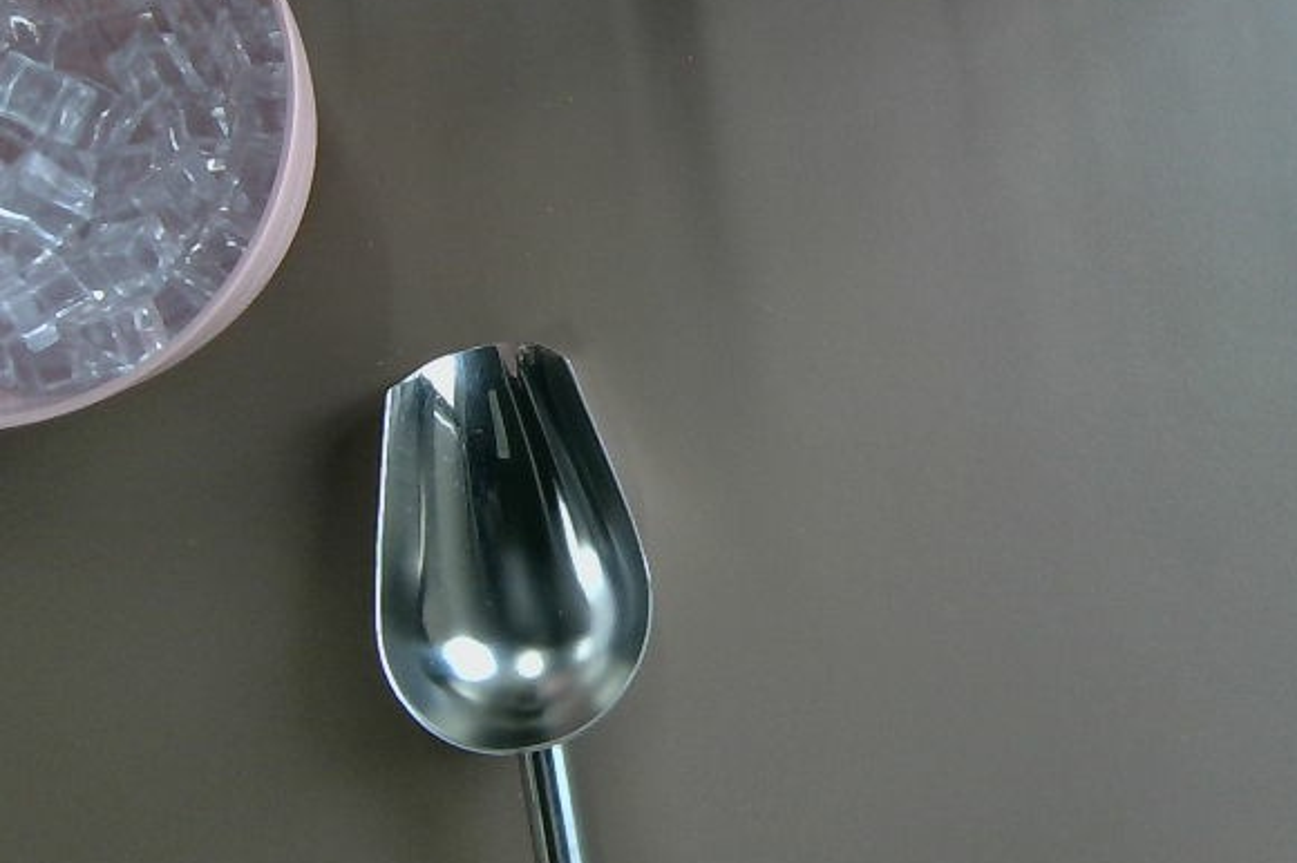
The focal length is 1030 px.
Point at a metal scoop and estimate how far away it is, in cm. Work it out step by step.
Pixel: (515, 582)
Opposite edges: (376, 611), (649, 611)
Size in pixels = 649 - 376 = 273 px
True size: about 9.7 cm
Distance = focal length * true size / size in pixels = 1030 * 9.7 / 273 = 36.6 cm
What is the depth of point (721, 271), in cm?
41.4
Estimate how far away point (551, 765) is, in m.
0.361
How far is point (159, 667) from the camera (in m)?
0.397
